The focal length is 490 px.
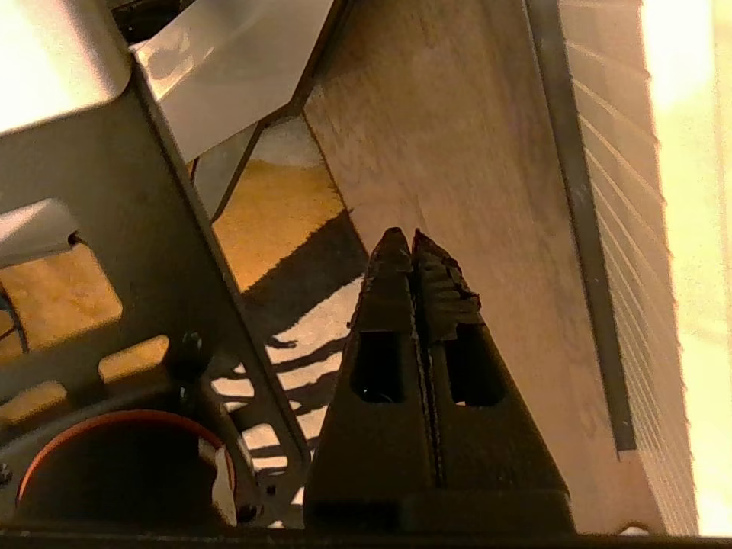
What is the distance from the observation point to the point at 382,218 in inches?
24.57

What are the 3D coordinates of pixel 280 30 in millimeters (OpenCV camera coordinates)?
(-55, -156, 307)

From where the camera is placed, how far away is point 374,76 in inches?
21.58

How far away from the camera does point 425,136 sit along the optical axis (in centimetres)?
57.3

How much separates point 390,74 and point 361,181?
129mm

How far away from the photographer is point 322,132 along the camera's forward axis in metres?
0.583

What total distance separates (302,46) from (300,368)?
0.516 metres

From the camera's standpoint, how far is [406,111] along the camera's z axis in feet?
1.843

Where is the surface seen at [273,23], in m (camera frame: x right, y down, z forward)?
(-0.059, -0.158, 0.304)

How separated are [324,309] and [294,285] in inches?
2.19

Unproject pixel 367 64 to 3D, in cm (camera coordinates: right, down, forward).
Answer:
(0.1, -23.6, 54.4)

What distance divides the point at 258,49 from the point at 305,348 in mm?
481

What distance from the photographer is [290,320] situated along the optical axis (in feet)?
2.303

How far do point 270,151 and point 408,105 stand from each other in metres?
0.176

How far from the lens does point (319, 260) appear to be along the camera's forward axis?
659mm

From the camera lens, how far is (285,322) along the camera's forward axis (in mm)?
703

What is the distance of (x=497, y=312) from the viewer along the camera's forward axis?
0.679 m
